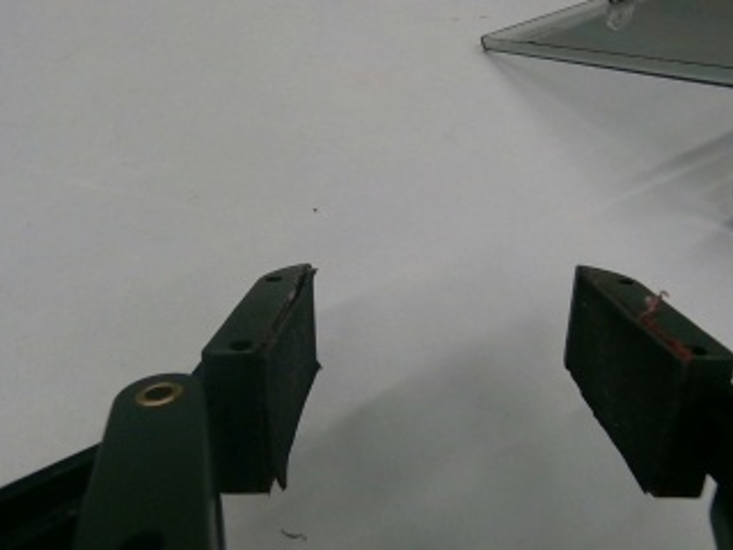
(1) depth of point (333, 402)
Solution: 0.121 m
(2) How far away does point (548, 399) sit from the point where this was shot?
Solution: 0.117 m
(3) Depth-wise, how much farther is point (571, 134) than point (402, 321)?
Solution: 0.045 m
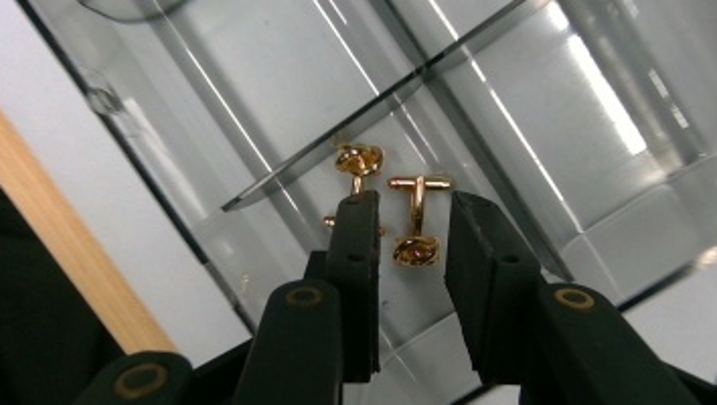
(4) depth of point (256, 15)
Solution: 0.126 m
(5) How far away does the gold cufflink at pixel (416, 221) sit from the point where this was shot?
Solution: 0.127 m
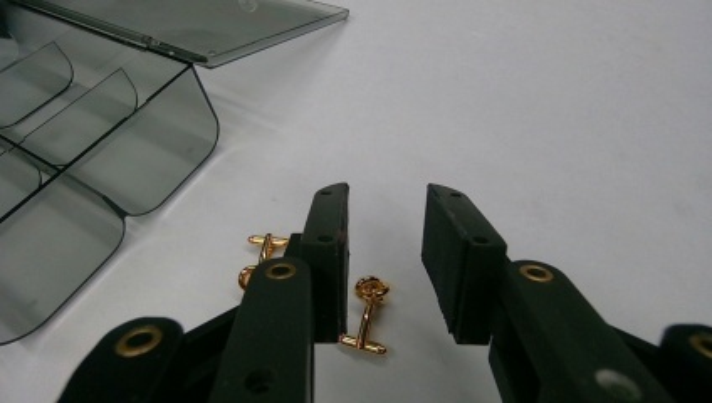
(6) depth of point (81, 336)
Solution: 0.134 m
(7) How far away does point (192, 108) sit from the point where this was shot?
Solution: 0.165 m
